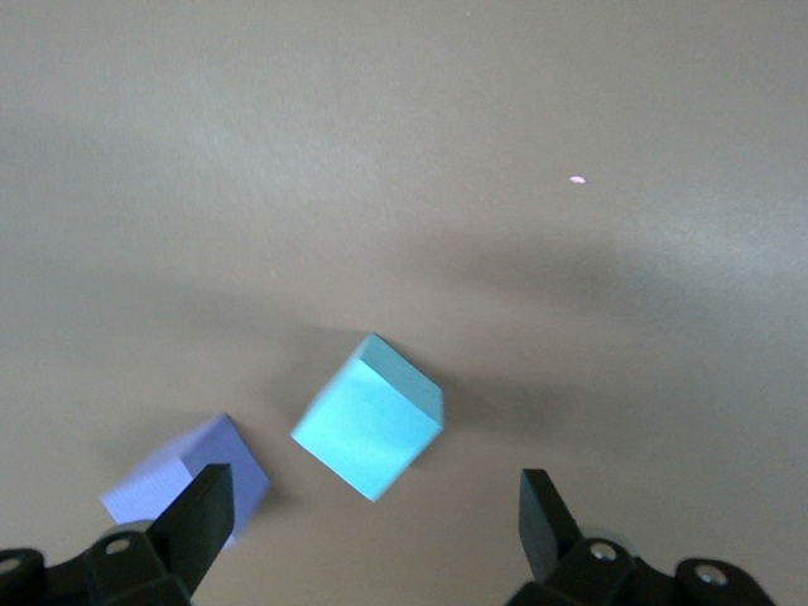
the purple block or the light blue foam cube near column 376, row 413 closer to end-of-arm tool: the light blue foam cube
